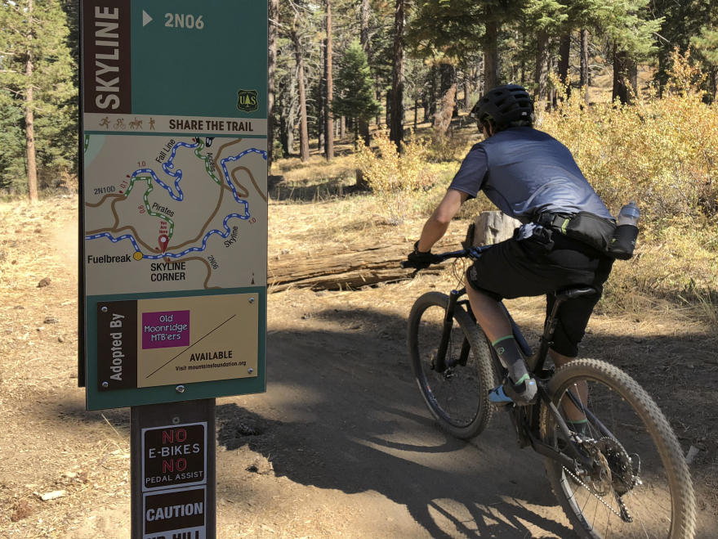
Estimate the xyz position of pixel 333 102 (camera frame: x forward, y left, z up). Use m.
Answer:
(41.60, 1.63, 10.73)

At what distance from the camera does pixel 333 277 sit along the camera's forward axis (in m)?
8.49

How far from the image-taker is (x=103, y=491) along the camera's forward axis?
367 centimetres

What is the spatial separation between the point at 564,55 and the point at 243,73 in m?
28.4

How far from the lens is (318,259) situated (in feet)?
28.1

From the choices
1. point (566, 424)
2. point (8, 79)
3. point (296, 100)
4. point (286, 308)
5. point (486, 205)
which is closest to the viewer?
point (566, 424)

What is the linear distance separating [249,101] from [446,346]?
8.31 feet

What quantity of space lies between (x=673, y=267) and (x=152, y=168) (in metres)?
6.85

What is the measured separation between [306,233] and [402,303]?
4.91 metres

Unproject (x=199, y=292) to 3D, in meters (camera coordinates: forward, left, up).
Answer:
(2.33, 0.57, -0.08)

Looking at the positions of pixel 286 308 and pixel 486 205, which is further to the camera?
pixel 486 205

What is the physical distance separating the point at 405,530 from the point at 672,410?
2295mm

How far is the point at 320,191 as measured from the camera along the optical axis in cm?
2270

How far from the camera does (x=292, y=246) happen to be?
1100cm

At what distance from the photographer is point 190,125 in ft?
7.34

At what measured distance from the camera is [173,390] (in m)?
2.33

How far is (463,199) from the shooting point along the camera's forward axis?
335cm

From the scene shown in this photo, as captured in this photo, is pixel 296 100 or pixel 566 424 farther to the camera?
pixel 296 100

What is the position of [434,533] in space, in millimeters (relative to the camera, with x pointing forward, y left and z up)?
(3300, -385, -1352)

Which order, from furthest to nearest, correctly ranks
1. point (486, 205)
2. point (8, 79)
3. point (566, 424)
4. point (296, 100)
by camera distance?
point (296, 100) → point (8, 79) → point (486, 205) → point (566, 424)

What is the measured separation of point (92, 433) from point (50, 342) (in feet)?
7.92

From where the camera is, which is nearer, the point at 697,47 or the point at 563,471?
the point at 563,471

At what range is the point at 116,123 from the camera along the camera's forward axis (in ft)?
7.03
